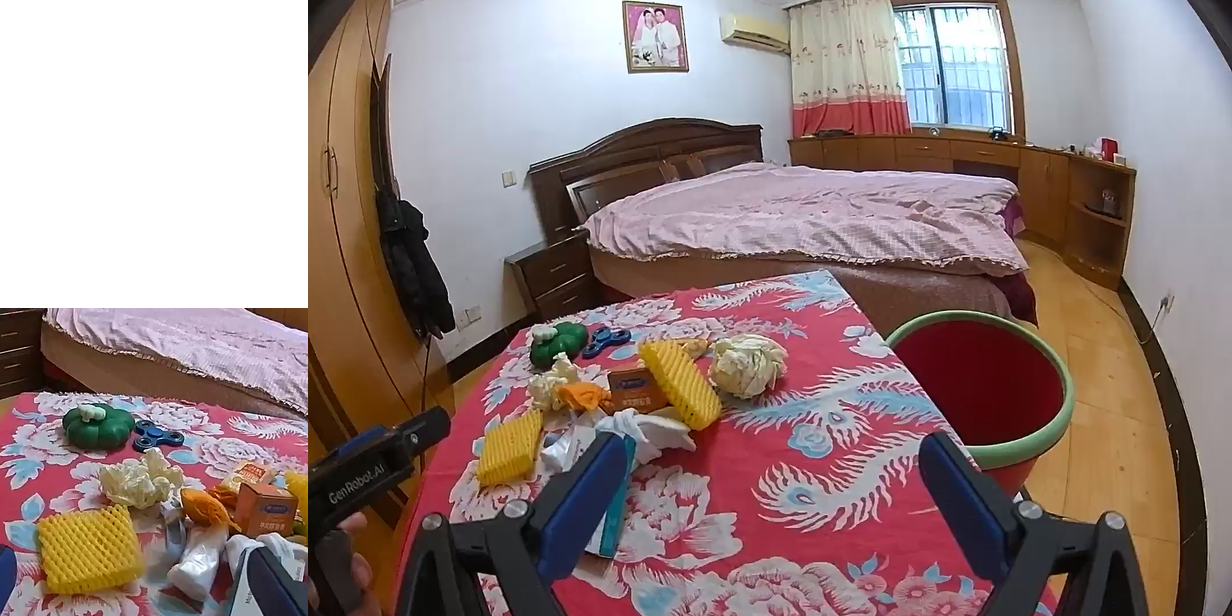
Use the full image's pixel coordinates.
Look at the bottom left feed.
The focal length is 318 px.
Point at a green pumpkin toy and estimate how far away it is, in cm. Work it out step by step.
Location: (97, 426)
Opposite edges: (98, 403), (98, 451)
Span in pixels = 451 - 403 = 48 px
Actual span: about 6.3 cm
Distance from the camera = focal length * actual span / span in pixels = 318 * 6.3 / 48 = 41.7 cm
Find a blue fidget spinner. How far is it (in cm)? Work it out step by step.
Location: (156, 436)
Opposite edges: (139, 435), (183, 441)
Span in pixels = sqrt((183 - 139)^2 + (441 - 435)^2) = 44 px
Actual span: about 6.0 cm
Distance from the camera = focal length * actual span / span in pixels = 318 * 6.0 / 44 = 43.4 cm
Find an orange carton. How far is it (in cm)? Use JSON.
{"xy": [267, 510], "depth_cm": 25.3}
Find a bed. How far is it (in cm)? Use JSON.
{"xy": [231, 353], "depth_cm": 106.8}
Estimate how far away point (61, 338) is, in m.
1.535
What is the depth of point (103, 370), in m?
1.382
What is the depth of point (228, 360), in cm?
104.2
